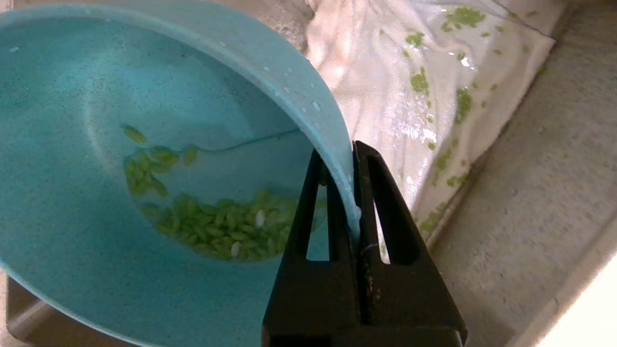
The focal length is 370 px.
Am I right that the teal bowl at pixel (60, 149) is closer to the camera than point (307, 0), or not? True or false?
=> True
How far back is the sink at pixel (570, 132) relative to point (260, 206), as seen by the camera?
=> ~11.8 cm
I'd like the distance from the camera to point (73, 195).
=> ~15.1 cm
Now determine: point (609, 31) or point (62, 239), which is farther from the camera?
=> Point (609, 31)
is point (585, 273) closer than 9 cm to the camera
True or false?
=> False
